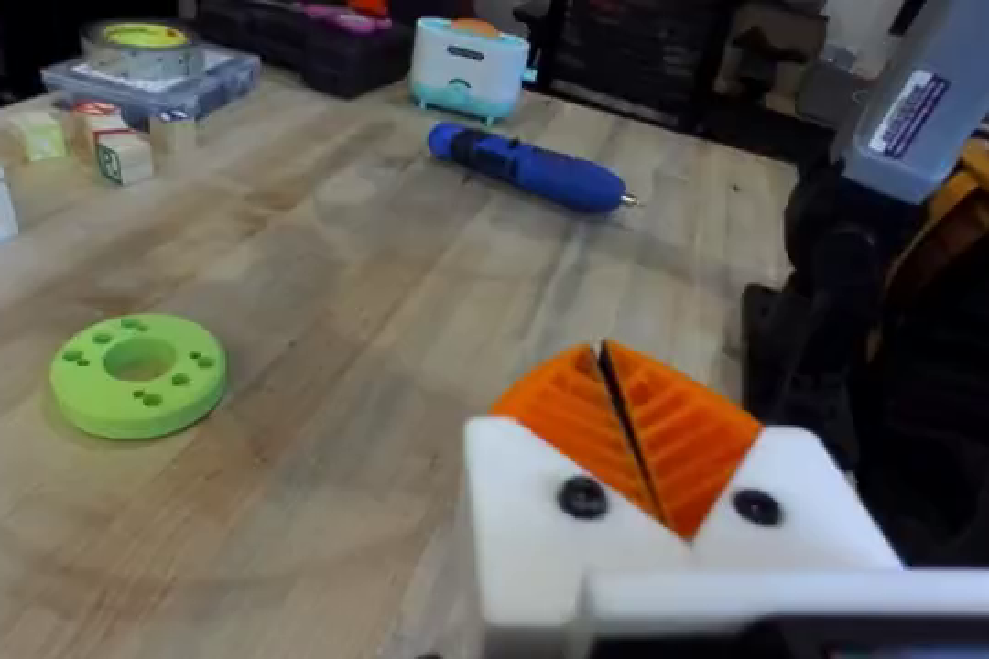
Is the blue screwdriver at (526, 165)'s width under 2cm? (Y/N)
N

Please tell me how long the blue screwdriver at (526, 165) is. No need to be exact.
My estimate is 21cm.

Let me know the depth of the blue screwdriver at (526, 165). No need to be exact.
The camera is 65cm from the blue screwdriver at (526, 165).

